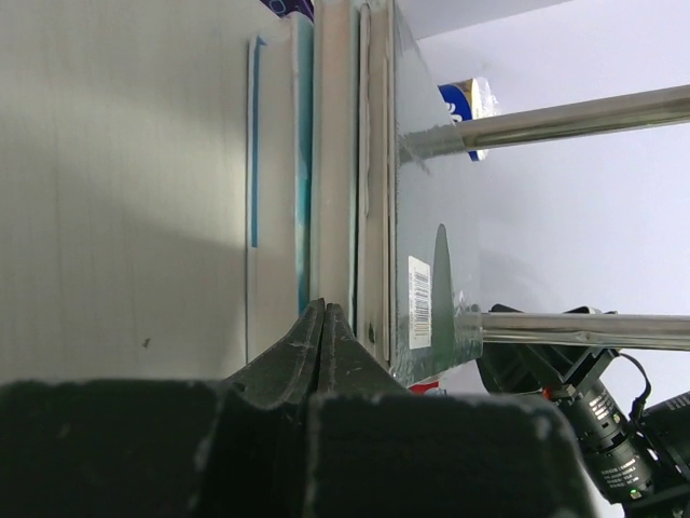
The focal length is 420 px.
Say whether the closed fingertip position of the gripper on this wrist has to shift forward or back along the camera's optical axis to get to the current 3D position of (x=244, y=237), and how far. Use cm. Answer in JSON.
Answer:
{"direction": "forward", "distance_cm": 2.3}

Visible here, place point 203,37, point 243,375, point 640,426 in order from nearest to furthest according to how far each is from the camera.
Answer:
point 243,375
point 203,37
point 640,426

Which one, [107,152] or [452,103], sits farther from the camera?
[452,103]

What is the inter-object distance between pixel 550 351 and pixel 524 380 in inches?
1.66

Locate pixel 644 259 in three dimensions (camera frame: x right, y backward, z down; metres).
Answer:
(0.400, -0.555, -0.003)

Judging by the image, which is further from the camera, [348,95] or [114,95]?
[348,95]

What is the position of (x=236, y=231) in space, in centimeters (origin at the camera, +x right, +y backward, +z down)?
(-4.3, -16.8, -1.2)

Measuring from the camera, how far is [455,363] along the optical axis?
0.776ft

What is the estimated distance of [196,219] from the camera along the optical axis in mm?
149

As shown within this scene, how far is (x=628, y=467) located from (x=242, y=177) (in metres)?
0.405

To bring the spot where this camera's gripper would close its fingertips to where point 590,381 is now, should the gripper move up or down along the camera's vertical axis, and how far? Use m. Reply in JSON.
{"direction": "down", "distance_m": 0.086}

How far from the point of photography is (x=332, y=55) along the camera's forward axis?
16.7cm

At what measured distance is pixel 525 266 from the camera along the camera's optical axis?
617mm

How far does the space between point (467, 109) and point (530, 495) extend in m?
0.548

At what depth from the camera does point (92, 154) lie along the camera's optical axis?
11.5 cm

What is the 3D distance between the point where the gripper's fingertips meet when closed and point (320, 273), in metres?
0.019

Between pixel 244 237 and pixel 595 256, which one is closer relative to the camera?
pixel 244 237

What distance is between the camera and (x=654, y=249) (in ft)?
1.803

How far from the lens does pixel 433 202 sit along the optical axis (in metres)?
0.207

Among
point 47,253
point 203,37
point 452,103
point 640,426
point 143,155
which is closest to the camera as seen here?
point 47,253

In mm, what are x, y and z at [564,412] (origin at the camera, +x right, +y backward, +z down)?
(192, -363, 131)

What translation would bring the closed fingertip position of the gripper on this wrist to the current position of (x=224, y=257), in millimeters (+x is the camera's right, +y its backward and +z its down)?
(-40, -13, -19)

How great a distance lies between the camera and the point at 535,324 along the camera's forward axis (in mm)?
329

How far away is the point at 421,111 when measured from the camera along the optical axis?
7.65 inches

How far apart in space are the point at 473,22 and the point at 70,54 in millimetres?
633

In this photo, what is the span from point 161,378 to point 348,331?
0.214 feet

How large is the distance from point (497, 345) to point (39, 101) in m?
0.384
